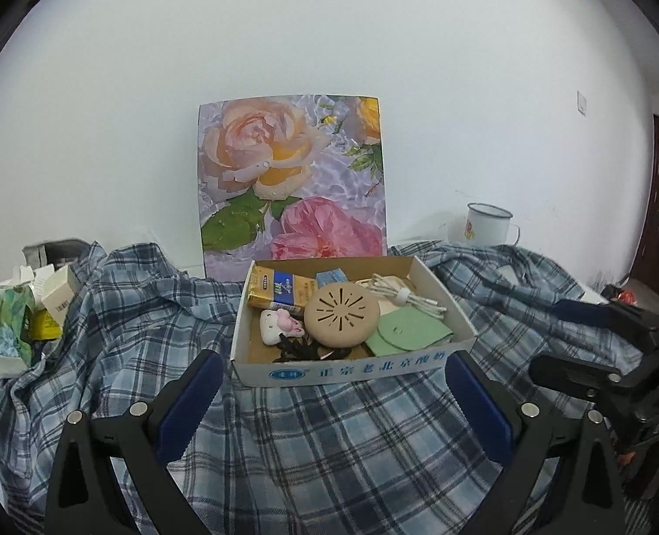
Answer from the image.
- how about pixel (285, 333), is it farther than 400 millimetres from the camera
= no
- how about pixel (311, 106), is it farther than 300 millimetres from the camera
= yes
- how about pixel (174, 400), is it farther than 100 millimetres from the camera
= no
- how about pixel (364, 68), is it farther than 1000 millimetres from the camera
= no
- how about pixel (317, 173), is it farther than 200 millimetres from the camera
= yes
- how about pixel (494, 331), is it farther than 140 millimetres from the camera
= yes
